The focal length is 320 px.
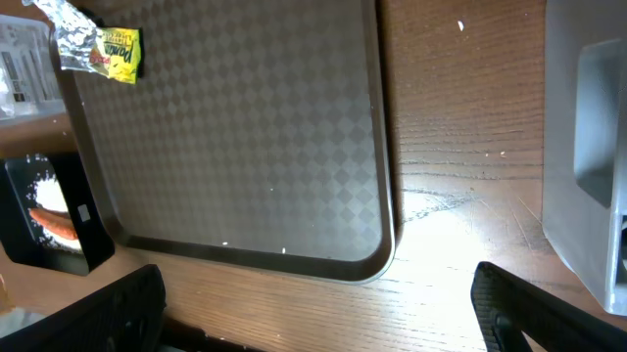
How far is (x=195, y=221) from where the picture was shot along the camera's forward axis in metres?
0.377

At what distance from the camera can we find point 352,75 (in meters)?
0.249

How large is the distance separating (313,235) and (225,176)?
0.112 metres

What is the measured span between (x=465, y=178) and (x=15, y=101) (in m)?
0.483

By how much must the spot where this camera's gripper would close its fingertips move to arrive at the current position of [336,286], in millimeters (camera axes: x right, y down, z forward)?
(26, 77, 220)

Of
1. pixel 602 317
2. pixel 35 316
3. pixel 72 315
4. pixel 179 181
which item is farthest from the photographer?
pixel 35 316

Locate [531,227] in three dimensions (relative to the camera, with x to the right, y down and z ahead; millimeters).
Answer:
(157, 37, 223)

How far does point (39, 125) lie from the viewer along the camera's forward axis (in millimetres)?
478

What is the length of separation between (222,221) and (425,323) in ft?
0.752

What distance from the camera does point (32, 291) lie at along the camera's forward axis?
67.6cm

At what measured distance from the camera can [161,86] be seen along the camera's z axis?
0.341 meters

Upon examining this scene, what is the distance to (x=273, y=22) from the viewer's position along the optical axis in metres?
0.265

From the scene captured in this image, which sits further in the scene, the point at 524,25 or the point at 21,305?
the point at 21,305

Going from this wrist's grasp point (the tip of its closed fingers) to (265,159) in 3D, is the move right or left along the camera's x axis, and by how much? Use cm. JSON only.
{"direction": "left", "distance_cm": 4.4}

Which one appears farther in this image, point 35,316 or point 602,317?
point 35,316

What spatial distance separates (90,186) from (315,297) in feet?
1.134

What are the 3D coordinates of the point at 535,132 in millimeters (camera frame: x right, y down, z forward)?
(148, -28, 208)

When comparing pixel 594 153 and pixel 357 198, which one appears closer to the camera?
pixel 594 153

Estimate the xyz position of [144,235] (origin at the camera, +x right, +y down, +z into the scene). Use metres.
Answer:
(-0.226, 0.083, 0.431)

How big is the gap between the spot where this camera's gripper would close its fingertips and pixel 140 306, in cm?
4.6

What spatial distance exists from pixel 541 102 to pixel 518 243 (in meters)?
0.102

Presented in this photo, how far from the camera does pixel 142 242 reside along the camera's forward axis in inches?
17.09

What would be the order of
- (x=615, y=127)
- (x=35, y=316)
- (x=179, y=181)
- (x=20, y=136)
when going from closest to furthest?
(x=615, y=127) → (x=179, y=181) → (x=20, y=136) → (x=35, y=316)

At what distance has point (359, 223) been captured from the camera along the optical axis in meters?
0.282

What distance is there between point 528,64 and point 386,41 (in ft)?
0.305

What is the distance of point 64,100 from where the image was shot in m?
0.402

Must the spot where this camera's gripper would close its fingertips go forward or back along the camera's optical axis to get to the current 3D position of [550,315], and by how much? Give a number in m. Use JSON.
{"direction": "back", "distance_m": 0.029}
